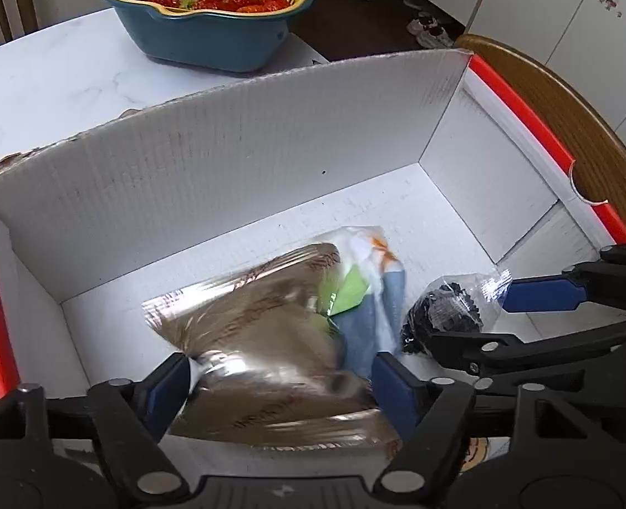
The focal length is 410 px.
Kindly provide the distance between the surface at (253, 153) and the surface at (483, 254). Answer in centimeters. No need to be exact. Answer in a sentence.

The 3D distance between the surface at (253, 153) and the surface at (483, 254) comes to 18 cm.

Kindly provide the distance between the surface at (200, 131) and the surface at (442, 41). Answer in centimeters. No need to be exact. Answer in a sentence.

The 3D distance between the surface at (200, 131) and the surface at (442, 41) comes to 201 cm.

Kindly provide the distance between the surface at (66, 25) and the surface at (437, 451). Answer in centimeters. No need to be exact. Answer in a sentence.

The 3D distance between the surface at (66, 25) and the surface at (437, 451) comes to 50 cm.

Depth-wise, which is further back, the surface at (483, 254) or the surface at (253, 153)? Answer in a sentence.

Seen from the camera, of the surface at (483, 254) and the surface at (253, 153) the further one is the surface at (483, 254).

